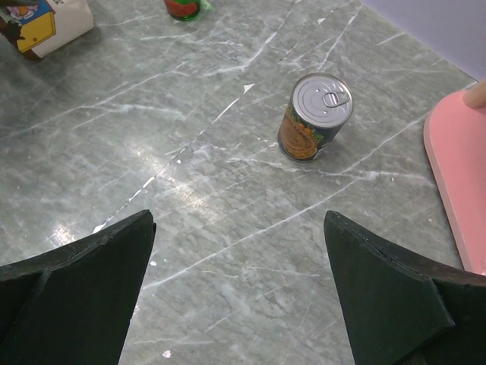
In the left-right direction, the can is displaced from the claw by 0.080 m right.
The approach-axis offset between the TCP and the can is 0.197 m.
